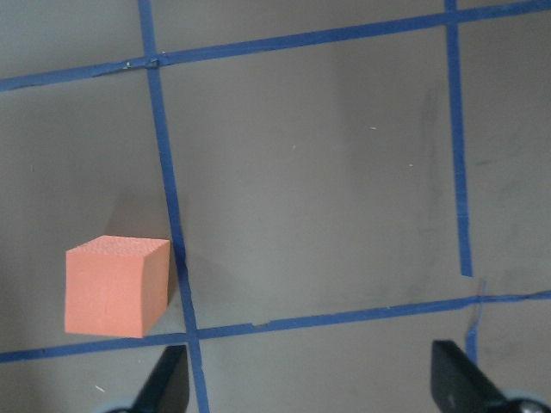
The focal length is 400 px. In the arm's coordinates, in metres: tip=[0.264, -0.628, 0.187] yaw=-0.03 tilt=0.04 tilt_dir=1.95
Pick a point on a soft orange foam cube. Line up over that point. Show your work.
Soft orange foam cube: at (117, 274)
Where the gripper would land: (296, 261)
Error right in the picture ≈ -0.128 m
Error up in the picture ≈ 0.004 m
Picture right, in the arm's axes = (cos(yaw), sin(yaw)) = (cos(-0.03), sin(-0.03)) = (1.000, -0.030)
Picture up, in the arm's axes = (-sin(yaw), cos(yaw)) = (0.030, 1.000)
Move = error right × picture right + error up × picture up = -0.128 × (1.000, -0.030) + 0.004 × (0.030, 1.000) = (-0.128, 0.008) m
Goal = tip + move = (0.264, -0.628) + (-0.128, 0.008) = (0.136, -0.620) m
Length of the move = √((-0.128)² + 0.008²) = 0.128 m
Lined up to begin with (within 0.02 m)? 0.128 ≥ 0.02, so no
